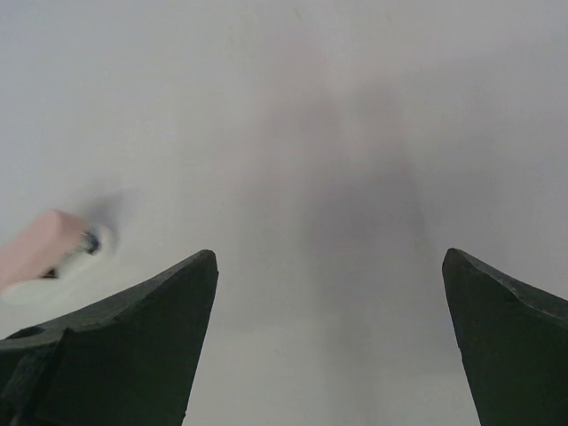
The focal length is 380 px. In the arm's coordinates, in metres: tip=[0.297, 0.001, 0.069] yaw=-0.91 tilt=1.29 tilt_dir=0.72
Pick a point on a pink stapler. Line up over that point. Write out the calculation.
Pink stapler: at (60, 246)
Spot straight below the gripper: (354, 288)
Error right in the image ≈ -0.163 m
Error up in the image ≈ 0.024 m
Image right, in the arm's axes = (cos(yaw), sin(yaw)) = (cos(-0.91), sin(-0.91)) = (0.614, -0.790)
Image up, in the arm's axes = (-sin(yaw), cos(yaw)) = (0.790, 0.614)
Move = error right × image right + error up × image up = -0.163 × (0.614, -0.790) + 0.024 × (0.790, 0.614) = (-0.081, 0.144) m
Target = tip + move = (0.297, 0.001) + (-0.081, 0.144) = (0.216, 0.145) m
Length of the move = √((-0.081)² + 0.144²) = 0.165 m
Lined up already (within 0.02 m)? 0.165 ≥ 0.02, so no
